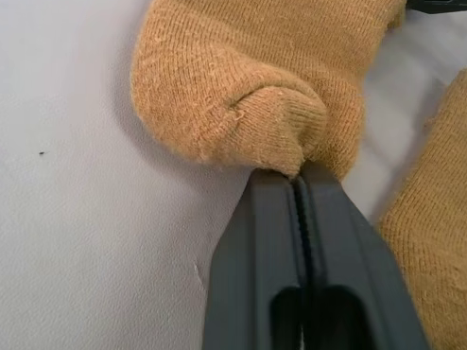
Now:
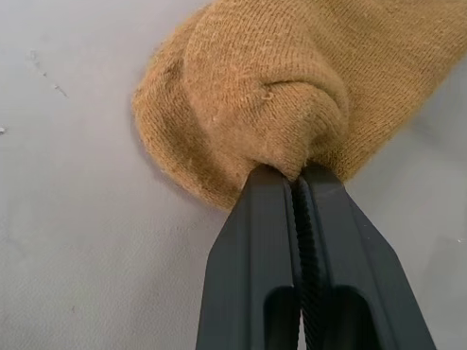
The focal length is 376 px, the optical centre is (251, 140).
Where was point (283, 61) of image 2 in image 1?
moved
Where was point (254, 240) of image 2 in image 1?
on the gripper
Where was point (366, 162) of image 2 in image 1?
moved
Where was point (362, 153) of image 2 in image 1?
moved
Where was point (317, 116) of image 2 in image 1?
moved
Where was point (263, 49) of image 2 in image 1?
moved
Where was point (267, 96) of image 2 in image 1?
moved
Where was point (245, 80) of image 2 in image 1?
moved
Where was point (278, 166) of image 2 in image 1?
moved
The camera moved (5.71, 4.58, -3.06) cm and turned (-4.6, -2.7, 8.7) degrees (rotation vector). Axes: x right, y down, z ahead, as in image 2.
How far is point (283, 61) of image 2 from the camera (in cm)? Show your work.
Match in image 1: it moved, so can't triangulate
Estimated depth ≈ 9.0 cm
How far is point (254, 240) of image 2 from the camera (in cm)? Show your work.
Match in image 1: it moves with the camera, so can't triangulate
Estimated depth ≈ 6.5 cm
